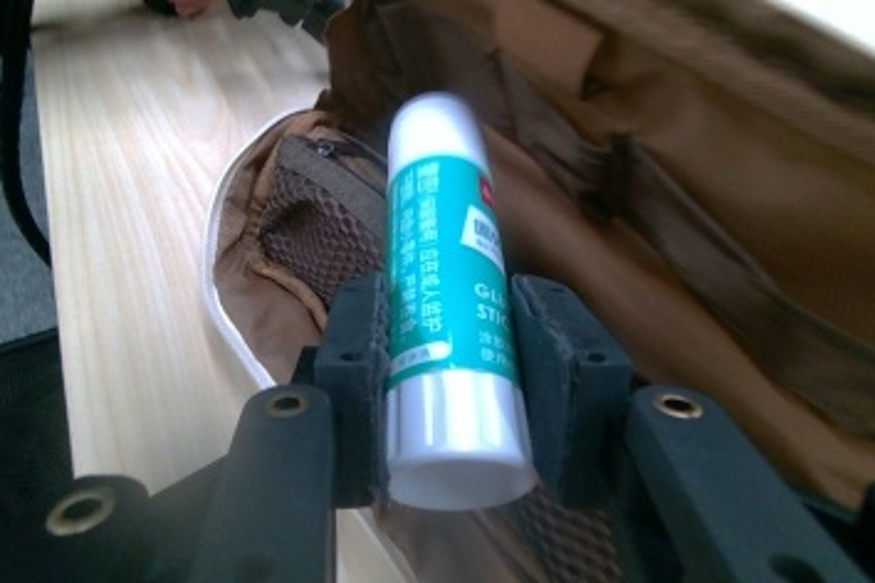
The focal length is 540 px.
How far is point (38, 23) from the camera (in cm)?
30.0
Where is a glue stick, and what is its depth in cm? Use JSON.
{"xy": [456, 413], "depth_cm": 8.1}
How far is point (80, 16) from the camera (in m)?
0.303
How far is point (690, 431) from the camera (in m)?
0.064
